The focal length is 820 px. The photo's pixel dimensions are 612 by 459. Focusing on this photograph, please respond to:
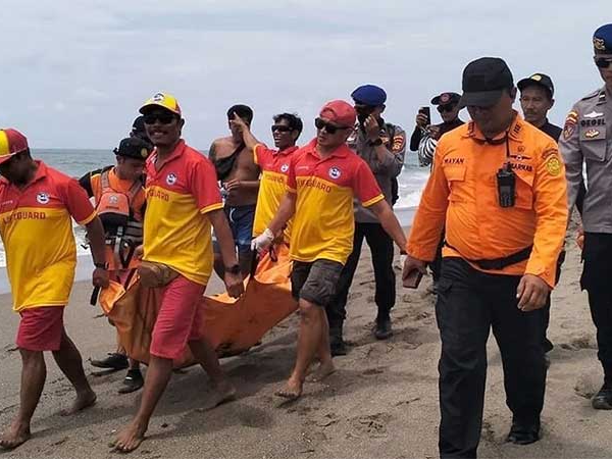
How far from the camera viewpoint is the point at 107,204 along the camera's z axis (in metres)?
5.60

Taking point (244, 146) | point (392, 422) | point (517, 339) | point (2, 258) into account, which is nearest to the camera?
point (517, 339)

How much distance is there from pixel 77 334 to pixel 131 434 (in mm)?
3020

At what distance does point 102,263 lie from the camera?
17.0 ft

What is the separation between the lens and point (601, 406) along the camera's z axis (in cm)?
457

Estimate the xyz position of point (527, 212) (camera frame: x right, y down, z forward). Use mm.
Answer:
(972, -74, 3635)

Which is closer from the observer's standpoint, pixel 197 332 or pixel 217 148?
pixel 197 332

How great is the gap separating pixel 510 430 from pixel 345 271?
2.25m

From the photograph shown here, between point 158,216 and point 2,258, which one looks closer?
point 158,216

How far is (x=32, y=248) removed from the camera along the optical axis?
4.73 metres

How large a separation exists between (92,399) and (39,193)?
1.38 m

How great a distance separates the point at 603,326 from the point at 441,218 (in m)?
1.37

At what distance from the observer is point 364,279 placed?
938 cm

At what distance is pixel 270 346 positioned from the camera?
654 centimetres

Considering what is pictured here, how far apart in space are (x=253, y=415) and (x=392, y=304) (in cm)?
218

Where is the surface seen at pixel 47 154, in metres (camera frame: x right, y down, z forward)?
(-22.27, -6.46, 70.55)

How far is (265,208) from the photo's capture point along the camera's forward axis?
6495 millimetres

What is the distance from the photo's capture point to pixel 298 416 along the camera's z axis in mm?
4789

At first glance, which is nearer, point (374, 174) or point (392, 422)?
point (392, 422)

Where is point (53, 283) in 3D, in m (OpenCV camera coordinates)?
(-1.46, 0.31, 4.73)

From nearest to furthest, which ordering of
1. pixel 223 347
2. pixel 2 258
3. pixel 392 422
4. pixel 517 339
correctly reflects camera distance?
pixel 517 339, pixel 392 422, pixel 223 347, pixel 2 258

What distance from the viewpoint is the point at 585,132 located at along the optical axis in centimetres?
450

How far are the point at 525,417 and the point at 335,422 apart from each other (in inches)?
42.2
